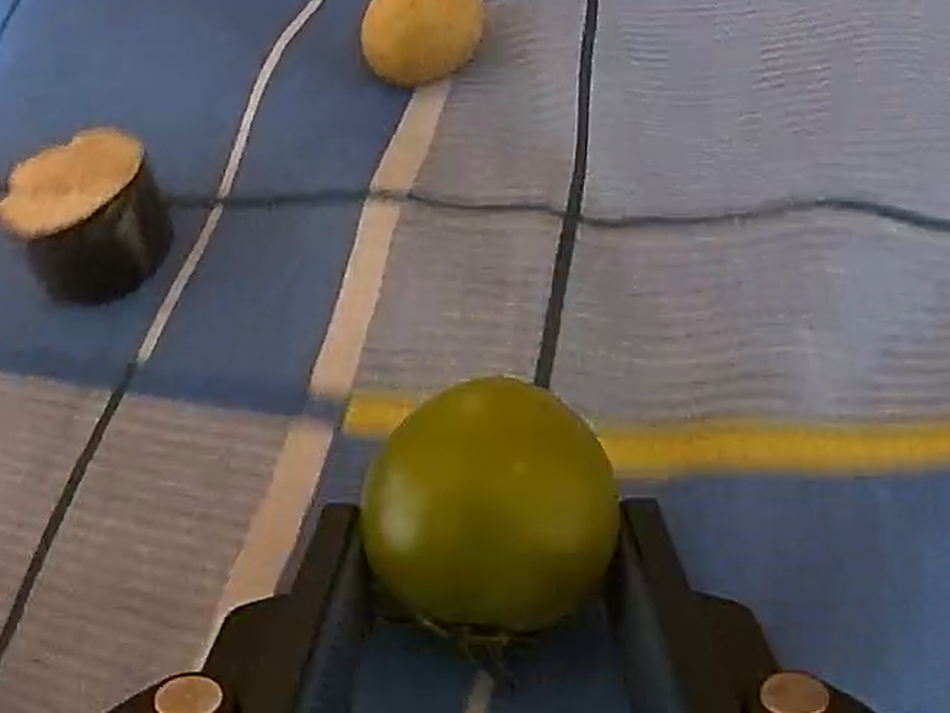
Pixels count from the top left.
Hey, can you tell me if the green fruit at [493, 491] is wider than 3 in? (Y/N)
N

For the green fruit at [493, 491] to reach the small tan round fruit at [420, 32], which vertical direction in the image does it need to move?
up

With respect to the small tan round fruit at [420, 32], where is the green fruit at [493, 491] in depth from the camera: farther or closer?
closer

